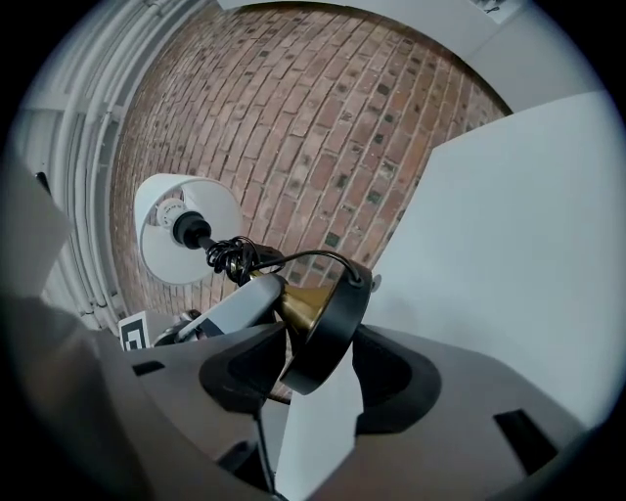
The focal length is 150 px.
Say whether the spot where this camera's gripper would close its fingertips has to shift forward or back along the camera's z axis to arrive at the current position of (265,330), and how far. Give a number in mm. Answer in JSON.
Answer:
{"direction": "back", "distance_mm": 23}

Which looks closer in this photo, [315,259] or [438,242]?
[438,242]

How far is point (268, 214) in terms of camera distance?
46.2 cm

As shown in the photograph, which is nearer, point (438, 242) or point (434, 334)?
point (434, 334)

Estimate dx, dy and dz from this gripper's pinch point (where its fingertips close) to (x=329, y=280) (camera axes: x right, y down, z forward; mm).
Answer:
(56, 51, 408)

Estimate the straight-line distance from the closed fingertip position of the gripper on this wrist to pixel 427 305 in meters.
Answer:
0.242

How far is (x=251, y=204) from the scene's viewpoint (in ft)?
1.493

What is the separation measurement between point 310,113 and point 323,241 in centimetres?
41.1

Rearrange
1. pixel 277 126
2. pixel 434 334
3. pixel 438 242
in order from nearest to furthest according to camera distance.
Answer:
pixel 434 334 → pixel 438 242 → pixel 277 126

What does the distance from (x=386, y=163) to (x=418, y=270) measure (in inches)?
12.84

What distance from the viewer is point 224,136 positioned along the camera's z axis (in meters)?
0.390

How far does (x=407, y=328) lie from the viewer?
24.0 cm

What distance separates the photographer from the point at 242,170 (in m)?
0.424

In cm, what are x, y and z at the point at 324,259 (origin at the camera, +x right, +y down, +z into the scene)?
(3.0, 2.9, 49.3)

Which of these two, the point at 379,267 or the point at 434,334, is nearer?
the point at 434,334

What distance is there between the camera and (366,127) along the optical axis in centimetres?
36.0

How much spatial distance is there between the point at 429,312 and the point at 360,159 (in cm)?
42.8

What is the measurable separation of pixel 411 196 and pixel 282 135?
44.9cm

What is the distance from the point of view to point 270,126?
1.237 feet

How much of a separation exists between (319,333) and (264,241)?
1.488ft

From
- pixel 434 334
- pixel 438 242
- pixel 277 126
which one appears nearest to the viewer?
pixel 434 334

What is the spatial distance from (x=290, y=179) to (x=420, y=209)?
1.265 ft

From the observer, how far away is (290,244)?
0.485 meters

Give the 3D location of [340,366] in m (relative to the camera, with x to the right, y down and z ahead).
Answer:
(0.079, 0.357, 0.385)

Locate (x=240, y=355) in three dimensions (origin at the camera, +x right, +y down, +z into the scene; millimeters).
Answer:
(-34, 47, 54)

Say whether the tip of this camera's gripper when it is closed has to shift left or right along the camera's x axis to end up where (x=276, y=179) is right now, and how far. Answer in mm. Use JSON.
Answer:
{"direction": "left", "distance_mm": 115}

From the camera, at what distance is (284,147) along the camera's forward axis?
0.396 m
